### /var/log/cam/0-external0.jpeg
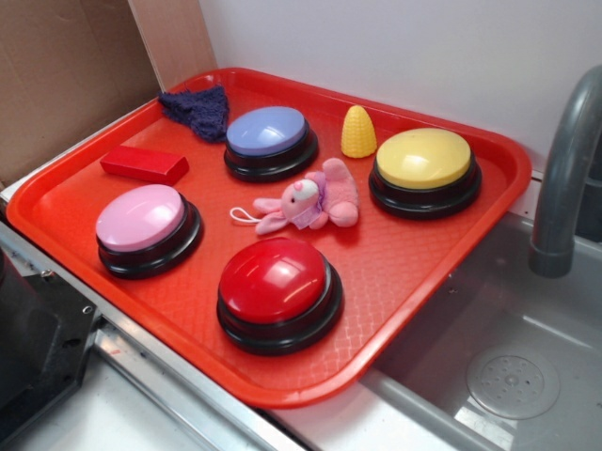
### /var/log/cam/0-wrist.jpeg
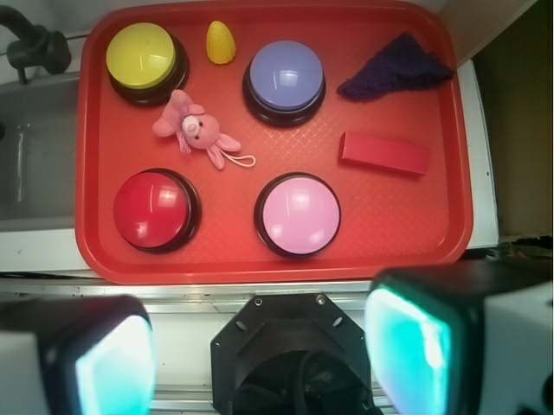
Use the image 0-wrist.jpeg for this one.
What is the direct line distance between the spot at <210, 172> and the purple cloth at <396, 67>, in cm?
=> 23.2 cm.
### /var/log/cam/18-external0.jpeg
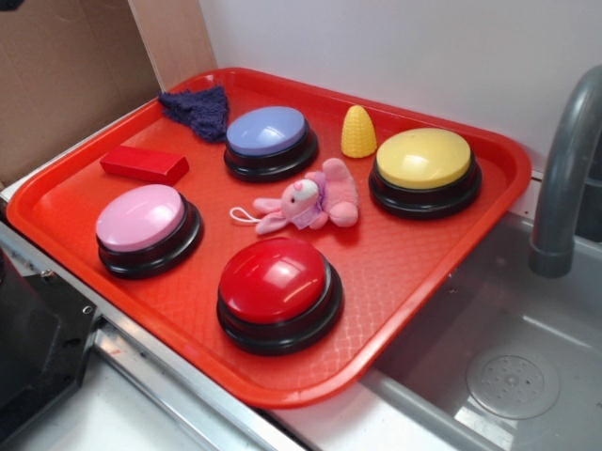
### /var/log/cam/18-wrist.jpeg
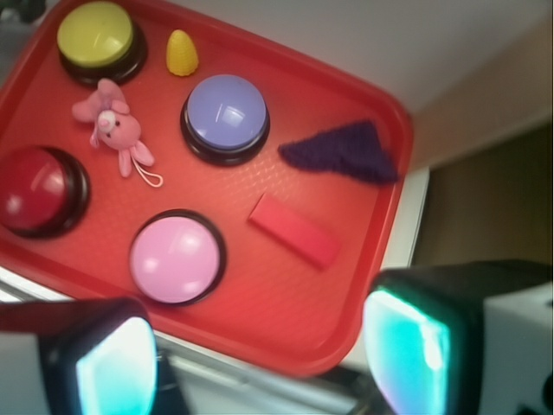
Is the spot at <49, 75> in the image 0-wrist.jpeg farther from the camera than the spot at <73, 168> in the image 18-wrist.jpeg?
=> Yep.
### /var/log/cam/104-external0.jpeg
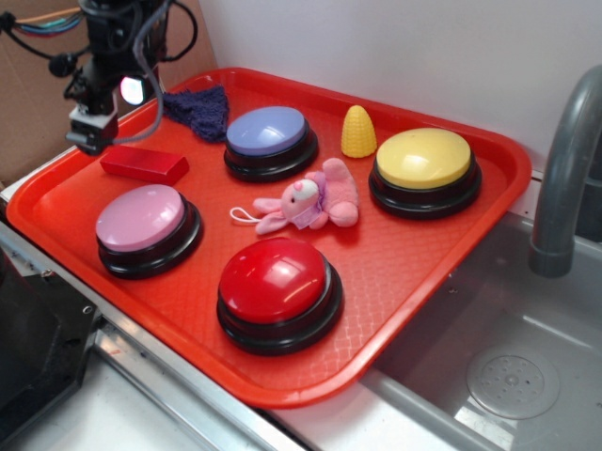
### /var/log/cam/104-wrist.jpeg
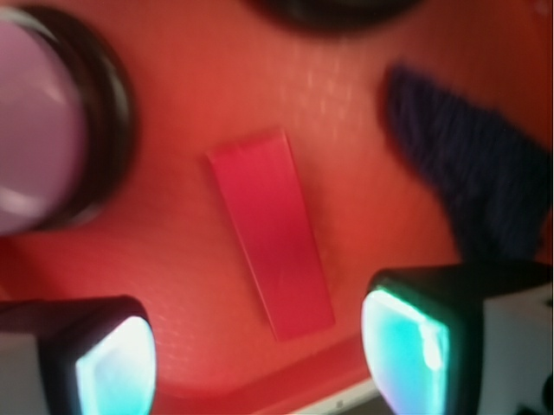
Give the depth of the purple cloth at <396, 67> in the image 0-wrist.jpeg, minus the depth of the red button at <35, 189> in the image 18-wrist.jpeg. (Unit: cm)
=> 7.6 cm.
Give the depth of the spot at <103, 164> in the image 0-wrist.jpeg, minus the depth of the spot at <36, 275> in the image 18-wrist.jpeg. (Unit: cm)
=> 6.8 cm.
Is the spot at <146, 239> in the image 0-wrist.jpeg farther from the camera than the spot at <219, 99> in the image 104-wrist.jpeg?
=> Yep.
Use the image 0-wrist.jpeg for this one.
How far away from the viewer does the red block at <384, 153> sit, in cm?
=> 29.6 cm.
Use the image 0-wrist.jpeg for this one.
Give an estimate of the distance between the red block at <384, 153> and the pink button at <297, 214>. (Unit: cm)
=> 11.7 cm.
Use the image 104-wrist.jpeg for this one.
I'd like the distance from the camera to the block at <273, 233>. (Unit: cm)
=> 12.3 cm.
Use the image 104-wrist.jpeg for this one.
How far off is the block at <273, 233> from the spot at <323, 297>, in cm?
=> 4.2 cm.
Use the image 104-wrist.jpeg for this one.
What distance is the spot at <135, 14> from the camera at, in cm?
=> 9.9 cm.
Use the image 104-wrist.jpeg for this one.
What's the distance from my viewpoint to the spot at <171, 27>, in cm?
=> 10.2 cm.
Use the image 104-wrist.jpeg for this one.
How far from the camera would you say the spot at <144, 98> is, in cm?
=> 10.9 cm.
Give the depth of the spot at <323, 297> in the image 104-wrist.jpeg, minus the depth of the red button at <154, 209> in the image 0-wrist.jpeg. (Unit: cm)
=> -13.1 cm.
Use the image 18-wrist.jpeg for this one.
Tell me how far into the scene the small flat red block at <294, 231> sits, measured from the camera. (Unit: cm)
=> 28.2 cm.
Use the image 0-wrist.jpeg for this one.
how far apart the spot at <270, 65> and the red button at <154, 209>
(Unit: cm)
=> 17.9 cm.
